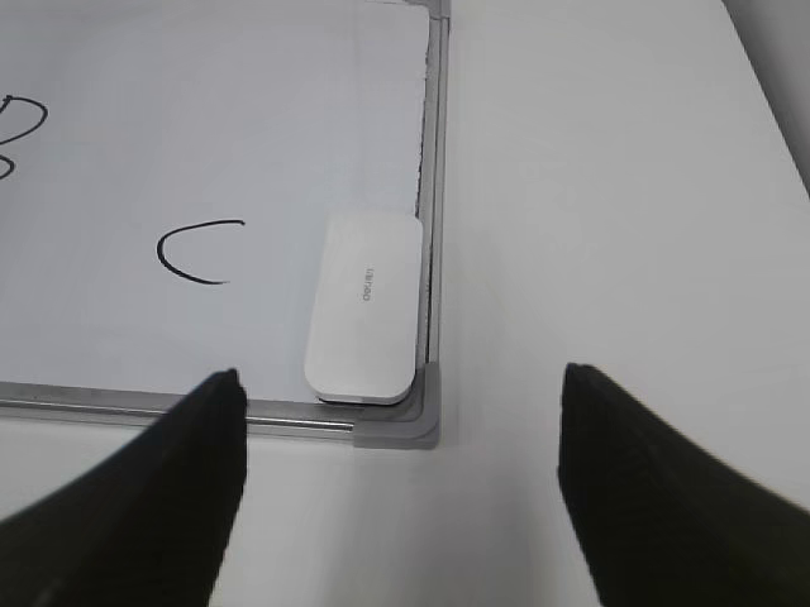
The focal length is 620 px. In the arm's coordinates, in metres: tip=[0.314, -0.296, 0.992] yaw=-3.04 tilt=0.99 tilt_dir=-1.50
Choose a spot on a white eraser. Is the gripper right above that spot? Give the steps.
White eraser: at (361, 348)
Spot straight below the gripper: (372, 569)
Gap right in the image ≈ -0.009 m
Gap up in the image ≈ 0.112 m
Image right, in the arm's axes = (cos(yaw), sin(yaw)) = (cos(-3.04), sin(-3.04)) = (-0.995, -0.101)
Image up, in the arm's axes = (-sin(yaw), cos(yaw)) = (0.101, -0.995)
Move = gap right × image right + gap up × image up = -0.009 × (-0.995, -0.101) + 0.112 × (0.101, -0.995) = (0.020, -0.111) m
Target = tip + move = (0.314, -0.296) + (0.020, -0.111) = (0.334, -0.407) m
Distance to move = √(0.020² + (-0.111)²) = 0.113 m
Lined up (within 0.02 m)? 0.113 ≥ 0.02, so no
